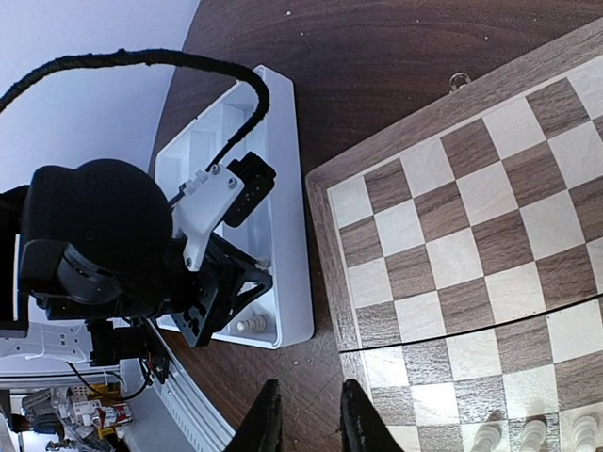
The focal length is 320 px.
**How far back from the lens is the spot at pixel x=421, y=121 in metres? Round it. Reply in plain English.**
0.19 meters from the camera.

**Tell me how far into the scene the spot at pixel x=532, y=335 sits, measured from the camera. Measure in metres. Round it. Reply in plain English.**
0.13 meters.

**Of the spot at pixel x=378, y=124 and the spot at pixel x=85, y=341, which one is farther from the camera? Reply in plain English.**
The spot at pixel x=85, y=341, it's more distant.

